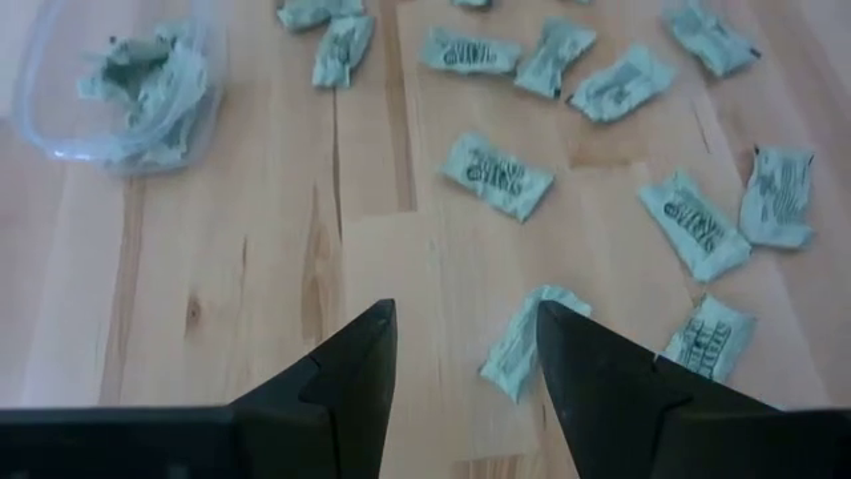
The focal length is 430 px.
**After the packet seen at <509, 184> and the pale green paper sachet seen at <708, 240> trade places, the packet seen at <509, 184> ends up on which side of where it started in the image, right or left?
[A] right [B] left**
[A] right

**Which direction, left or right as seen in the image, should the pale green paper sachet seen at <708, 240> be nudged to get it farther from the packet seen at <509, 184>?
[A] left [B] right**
[B] right

